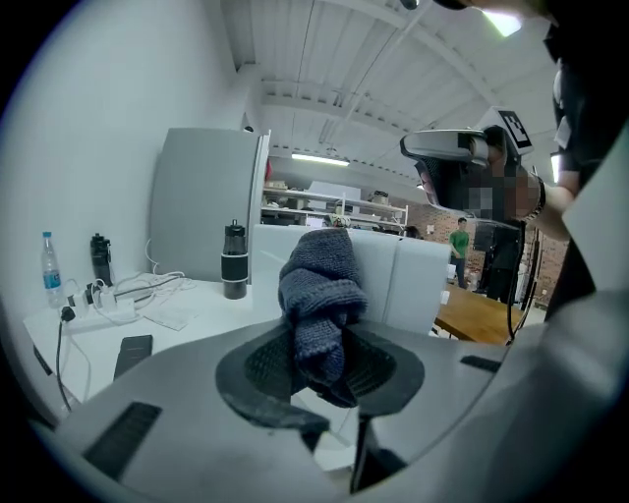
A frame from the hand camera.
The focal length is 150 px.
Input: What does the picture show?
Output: A wide-angle view of a gripper holding a dark blue knitted item in a white-walled workspace.
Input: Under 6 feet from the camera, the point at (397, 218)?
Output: No
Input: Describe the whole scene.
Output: A gripper holds a dark blue knitted fabric item above a white desk with bottles, a dark phone and tangled cables. A grey cabinet stands behind the desk, and shelves, a brick wall and a person in green are visible further back. Another handheld device is held up by a person on the right.
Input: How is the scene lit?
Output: Brightly, by overhead lights
